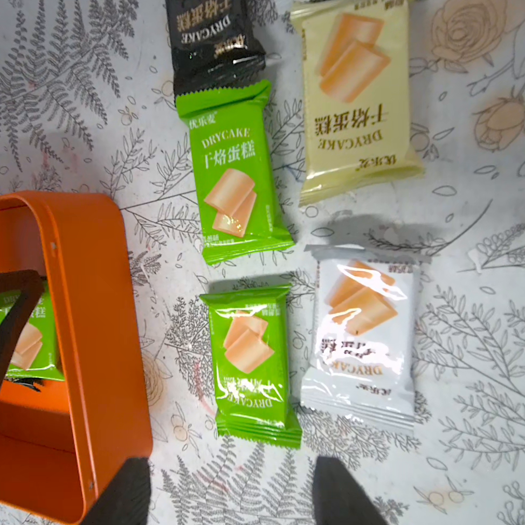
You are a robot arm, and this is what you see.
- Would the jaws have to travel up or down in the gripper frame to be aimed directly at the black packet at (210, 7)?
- Up
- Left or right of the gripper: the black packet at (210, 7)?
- Left
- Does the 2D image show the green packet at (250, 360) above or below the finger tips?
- Above
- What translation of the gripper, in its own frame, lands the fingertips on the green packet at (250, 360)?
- 0.009 m to the right / 0.039 m down / 0.091 m forward
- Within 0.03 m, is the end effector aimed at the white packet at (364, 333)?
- No
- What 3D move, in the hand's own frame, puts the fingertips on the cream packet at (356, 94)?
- 0.052 m to the right / 0.082 m up / 0.108 m forward
